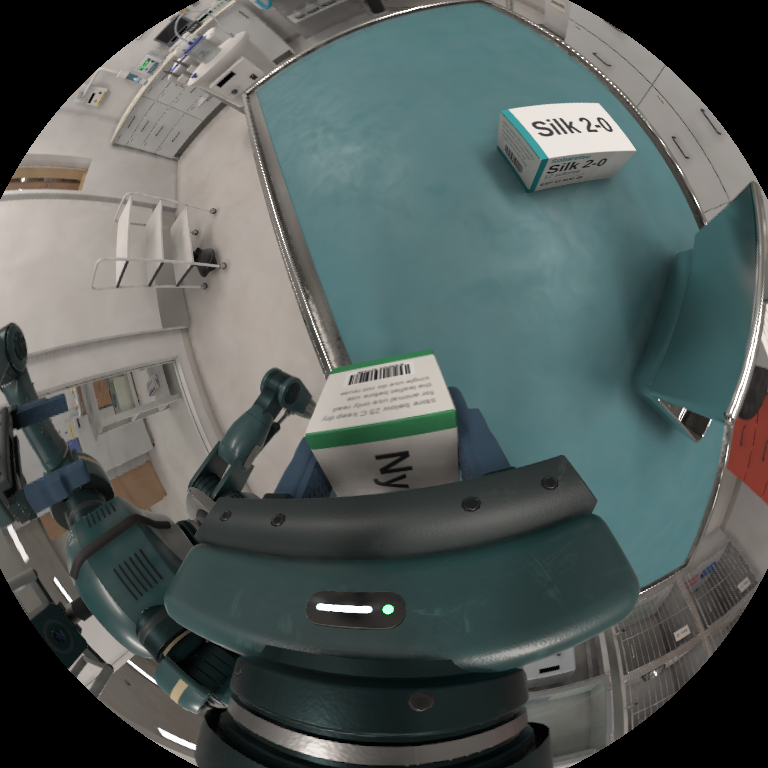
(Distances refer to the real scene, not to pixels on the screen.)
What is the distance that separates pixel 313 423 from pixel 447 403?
5.4 centimetres

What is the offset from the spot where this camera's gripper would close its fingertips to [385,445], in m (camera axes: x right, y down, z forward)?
(-0.004, 0.007, -0.054)

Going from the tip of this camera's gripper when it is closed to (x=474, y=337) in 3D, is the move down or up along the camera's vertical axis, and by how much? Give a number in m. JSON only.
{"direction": "up", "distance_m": 0.058}

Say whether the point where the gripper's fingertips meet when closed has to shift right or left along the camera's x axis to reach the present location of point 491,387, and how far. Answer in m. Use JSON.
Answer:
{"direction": "right", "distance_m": 0.093}

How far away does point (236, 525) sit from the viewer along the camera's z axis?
58mm

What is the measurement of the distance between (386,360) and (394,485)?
66 mm

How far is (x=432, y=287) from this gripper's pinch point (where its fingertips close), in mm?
129

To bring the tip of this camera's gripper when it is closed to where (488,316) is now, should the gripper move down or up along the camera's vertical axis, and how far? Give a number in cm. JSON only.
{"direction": "up", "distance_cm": 7.6}

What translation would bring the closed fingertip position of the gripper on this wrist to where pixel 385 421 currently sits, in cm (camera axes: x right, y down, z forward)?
(-0.4, -0.3, -5.9)

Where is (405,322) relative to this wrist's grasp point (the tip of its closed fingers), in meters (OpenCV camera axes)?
(0.015, -0.074, 0.080)

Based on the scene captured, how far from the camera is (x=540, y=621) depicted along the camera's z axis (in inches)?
0.90

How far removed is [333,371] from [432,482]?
80 mm

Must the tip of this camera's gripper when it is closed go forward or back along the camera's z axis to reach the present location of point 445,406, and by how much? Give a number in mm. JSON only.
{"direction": "back", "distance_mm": 60}

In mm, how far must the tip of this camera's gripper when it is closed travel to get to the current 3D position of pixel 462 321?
116

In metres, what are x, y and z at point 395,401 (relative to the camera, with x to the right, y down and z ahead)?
(0.005, 0.007, 0.103)

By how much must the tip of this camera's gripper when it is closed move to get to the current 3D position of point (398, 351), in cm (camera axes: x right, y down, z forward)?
(0.9, -4.8, 8.9)

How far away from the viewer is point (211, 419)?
5.036ft

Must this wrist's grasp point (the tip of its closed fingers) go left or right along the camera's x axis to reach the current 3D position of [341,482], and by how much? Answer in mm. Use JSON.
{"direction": "left", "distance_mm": 24}

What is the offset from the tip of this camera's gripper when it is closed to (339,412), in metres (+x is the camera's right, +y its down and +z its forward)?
(-0.023, -0.005, -0.047)

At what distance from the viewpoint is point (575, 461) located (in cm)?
20.6
